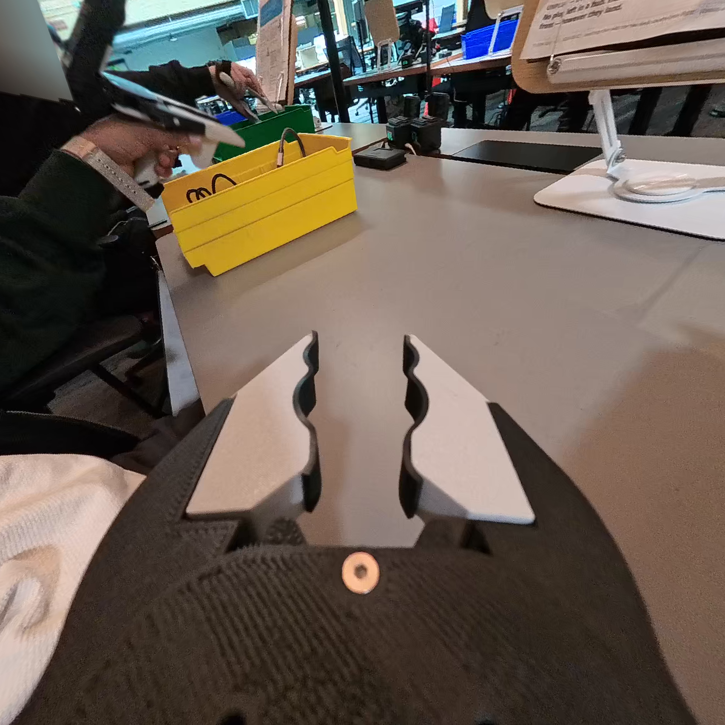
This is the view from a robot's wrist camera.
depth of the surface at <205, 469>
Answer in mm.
roughly 71 millimetres
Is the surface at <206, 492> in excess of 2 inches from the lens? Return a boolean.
true
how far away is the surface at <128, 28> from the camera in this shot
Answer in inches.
roughly 165.6 inches
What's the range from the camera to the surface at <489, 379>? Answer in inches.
roughly 9.4 inches
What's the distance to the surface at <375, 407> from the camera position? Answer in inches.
roughly 9.5 inches
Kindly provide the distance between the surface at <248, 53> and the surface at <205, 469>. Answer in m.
roughly 6.956 metres
